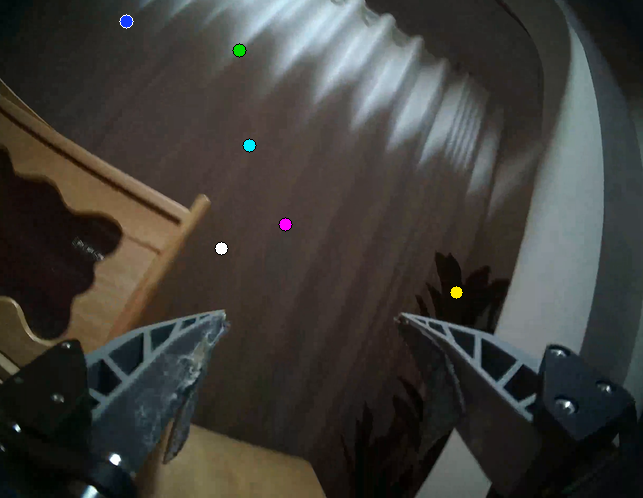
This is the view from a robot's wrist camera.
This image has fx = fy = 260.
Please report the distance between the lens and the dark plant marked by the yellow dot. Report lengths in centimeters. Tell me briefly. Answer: Roughly 107.7 cm from the viewpoint.
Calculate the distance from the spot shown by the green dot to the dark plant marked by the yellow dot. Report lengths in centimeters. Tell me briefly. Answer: Just about 157.3 cm.
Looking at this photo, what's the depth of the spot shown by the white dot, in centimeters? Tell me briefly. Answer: Roughly 105.8 cm from the viewpoint.
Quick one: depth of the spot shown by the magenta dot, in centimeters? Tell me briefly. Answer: Depth: 116.1 cm.
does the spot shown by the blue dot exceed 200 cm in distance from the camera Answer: No.
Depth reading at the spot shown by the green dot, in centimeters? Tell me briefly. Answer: 117.4 cm, roughly.
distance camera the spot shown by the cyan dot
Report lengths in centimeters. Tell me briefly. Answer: Approximately 115.5 cm.
